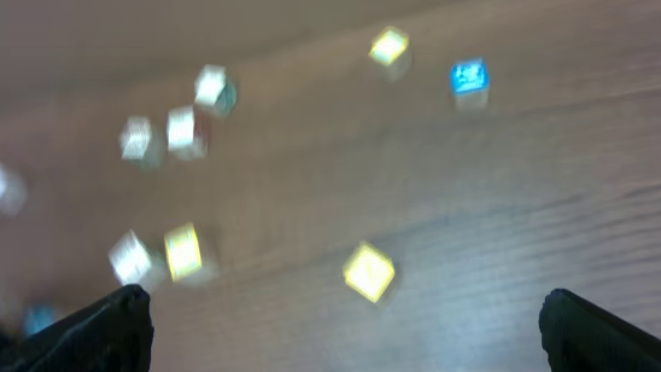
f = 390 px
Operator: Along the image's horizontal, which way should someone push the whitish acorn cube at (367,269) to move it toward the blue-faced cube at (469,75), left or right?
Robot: right
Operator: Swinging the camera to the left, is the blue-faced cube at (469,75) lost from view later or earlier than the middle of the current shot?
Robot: earlier
